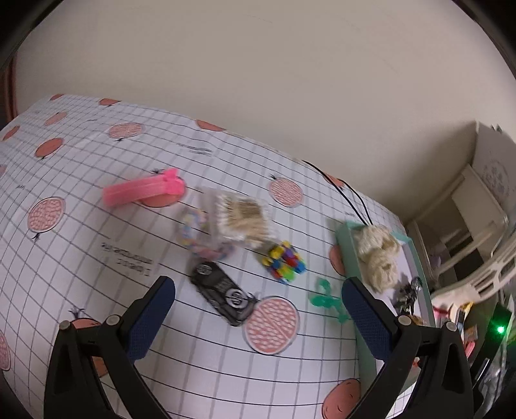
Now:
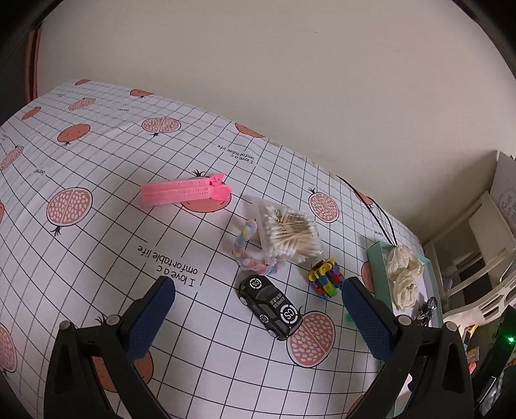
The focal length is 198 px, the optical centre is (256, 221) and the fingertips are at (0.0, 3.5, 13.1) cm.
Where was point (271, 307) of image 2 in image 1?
[218, 292]
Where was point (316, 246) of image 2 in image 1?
[269, 230]
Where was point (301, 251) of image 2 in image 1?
[253, 236]
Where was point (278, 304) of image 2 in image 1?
[225, 288]
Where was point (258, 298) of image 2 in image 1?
[205, 283]
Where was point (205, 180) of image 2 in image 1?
[159, 176]
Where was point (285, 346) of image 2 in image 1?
[241, 333]
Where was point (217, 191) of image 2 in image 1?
[171, 186]
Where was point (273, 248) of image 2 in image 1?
[221, 235]
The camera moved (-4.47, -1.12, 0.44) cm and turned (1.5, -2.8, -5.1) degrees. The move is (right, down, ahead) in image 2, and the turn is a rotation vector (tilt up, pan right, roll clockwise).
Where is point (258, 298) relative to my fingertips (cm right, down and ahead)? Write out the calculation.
Same point in image 1: (205, 283)
Lens distortion: small
With the camera's turn undone = (205, 283) rotated by (-1.5, 2.8, 5.1) degrees = (209, 284)
Shift in x = 209 - 258 = -49 px
Pixels from centre = 209 - 256 = -47 px
Depth = (focal length * move right - pixels from centre * move ahead) / shift = (198 * (-4.47) - (-47) * 0.44) / (-49) = (-885.06 - (-20.68)) / (-49) = -864.38 / (-49) = 17.6 cm
Right of the camera ~ 0.1 cm
Down from the camera ~ 7.2 cm
Offset = (right, down, depth) - fingertips = (0.1, 7.2, 17.6) - (0.0, 3.5, 13.1) = (0.1, 3.7, 4.5) cm
If I closed now, would that point be between the fingertips? no
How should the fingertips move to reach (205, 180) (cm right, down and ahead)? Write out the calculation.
Same point in image 1: (159, 176)
Lens distortion: too large to triangulate
Estimated depth ~ 22.2 cm
Right of the camera ~ -6.0 cm
Down from the camera ~ -4.8 cm
Offset = (right, down, depth) - fingertips = (-6.0, -4.8, 22.2) - (0.0, 3.5, 13.1) = (-6.0, -8.3, 9.1) cm
If I closed now, would that point be between the fingertips? no
